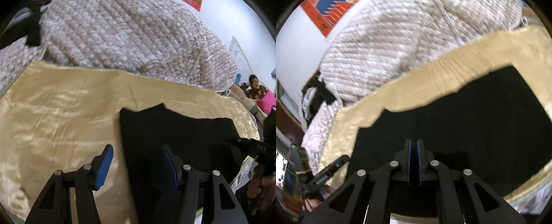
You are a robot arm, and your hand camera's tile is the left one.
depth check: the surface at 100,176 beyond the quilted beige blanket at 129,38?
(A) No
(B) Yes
(A)

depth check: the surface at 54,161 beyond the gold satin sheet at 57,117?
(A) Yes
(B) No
(B)

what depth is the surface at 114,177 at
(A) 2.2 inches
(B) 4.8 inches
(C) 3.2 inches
(B)

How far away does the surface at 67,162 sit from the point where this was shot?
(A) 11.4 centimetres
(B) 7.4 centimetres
(A)

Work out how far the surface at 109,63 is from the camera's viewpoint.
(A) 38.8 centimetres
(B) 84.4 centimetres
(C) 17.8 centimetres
(A)

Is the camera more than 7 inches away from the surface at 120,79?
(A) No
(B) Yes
(B)

